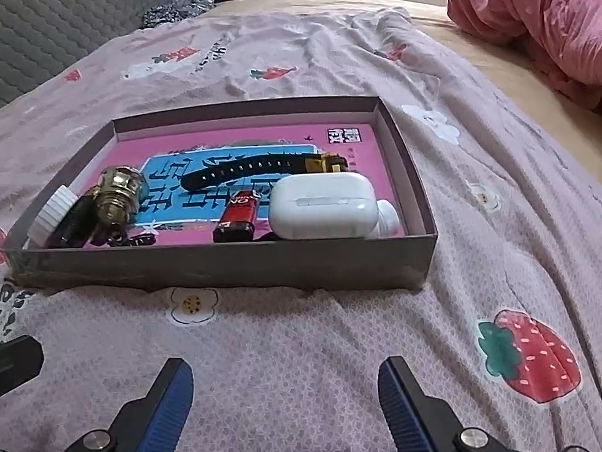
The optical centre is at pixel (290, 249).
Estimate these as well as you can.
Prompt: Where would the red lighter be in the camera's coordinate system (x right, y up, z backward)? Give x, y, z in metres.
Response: -0.030, 0.031, -0.223

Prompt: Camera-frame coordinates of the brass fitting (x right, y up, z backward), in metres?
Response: -0.124, 0.054, -0.252

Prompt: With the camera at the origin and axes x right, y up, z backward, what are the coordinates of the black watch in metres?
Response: -0.024, 0.077, -0.285

